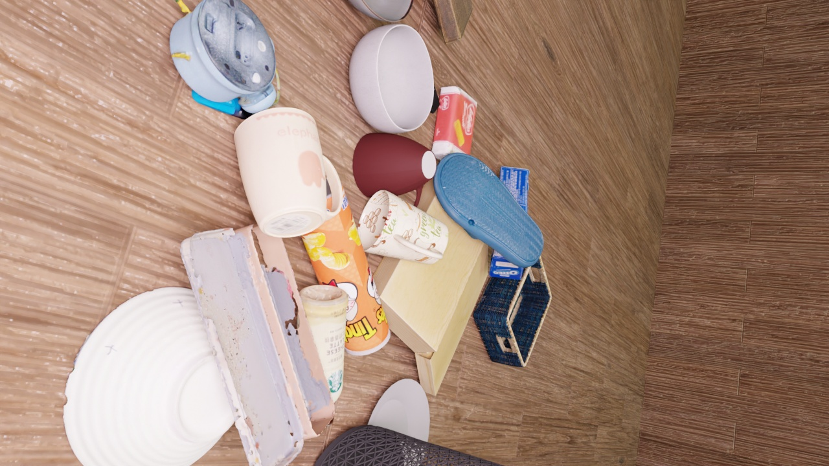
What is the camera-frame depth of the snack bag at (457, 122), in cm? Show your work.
Opposite edges: (451, 86), (441, 159)
Actual size across the line of sight ~ 11.7 cm
Size in pixels = sqrt((451 - 441)**2 + (159 - 86)**2) = 74 px
Focal length ~ 590 px
Depth = focal length * actual size / size in pixels = 590 * 11.7 / 74 = 93.3 cm
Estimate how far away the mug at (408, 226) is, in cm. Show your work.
Opposite edges: (360, 217), (448, 241)
Actual size across the line of sight ~ 11.4 cm
Size in pixels = sqrt((448 - 360)**2 + (241 - 217)**2) = 91 px
Depth = focal length * actual size / size in pixels = 590 * 11.4 / 91 = 73.9 cm
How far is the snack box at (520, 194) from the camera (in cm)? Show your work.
Opposite edges: (517, 167), (505, 278)
Actual size across the line of sight ~ 19.5 cm
Size in pixels = sqrt((517 - 505)**2 + (278 - 167)**2) = 112 px
Depth = focal length * actual size / size in pixels = 590 * 19.5 / 112 = 102.7 cm
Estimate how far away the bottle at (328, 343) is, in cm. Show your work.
Opposite edges: (305, 287), (336, 400)
Actual size across the line of sight ~ 13.3 cm
Size in pixels = sqrt((336 - 305)**2 + (400 - 287)**2) = 117 px
Depth = focal length * actual size / size in pixels = 590 * 13.3 / 117 = 67.1 cm
